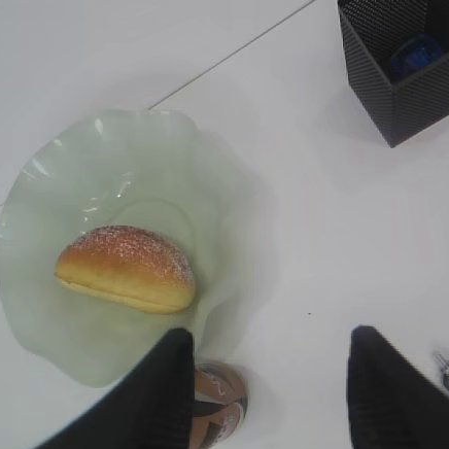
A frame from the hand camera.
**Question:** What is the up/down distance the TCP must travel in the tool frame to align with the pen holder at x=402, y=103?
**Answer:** About 3.0 centimeters up.

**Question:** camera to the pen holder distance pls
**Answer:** Looks like 33.7 centimeters.

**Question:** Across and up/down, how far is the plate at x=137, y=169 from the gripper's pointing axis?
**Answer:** It's 11.2 centimeters left and 3.7 centimeters down.

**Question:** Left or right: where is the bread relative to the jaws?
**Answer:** Confirmed: left.

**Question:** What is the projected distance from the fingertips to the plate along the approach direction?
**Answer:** Roughly 33.3 centimeters ahead of the tips.

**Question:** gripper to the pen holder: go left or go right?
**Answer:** right

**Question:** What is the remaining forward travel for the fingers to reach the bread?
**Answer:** Still 24.1 centimeters.

